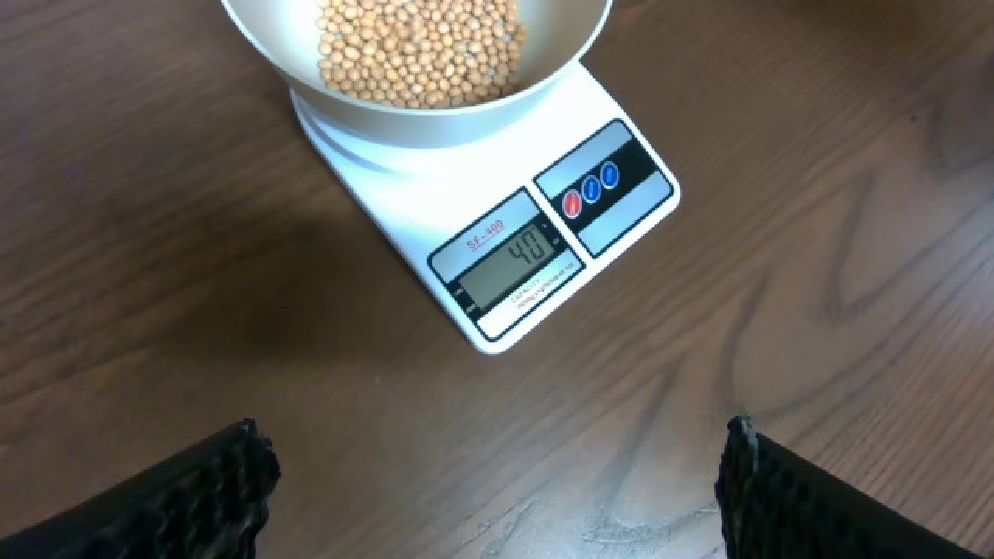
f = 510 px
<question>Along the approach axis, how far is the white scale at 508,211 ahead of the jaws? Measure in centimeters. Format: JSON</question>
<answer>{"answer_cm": 19.0}</answer>
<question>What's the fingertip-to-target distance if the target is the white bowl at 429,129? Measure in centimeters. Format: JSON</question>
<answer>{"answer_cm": 14.9}</answer>
